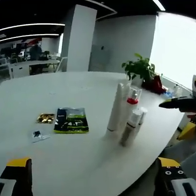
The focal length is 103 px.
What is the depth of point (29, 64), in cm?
183.8
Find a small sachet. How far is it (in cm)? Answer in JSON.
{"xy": [38, 136], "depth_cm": 28.9}
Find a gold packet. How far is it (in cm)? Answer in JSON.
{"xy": [45, 117], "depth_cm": 37.0}
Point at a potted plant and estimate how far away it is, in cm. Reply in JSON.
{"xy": [139, 69], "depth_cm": 87.7}
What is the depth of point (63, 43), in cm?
248.8
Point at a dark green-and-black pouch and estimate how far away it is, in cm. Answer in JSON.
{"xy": [70, 120], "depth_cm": 37.7}
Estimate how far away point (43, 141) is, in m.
0.277
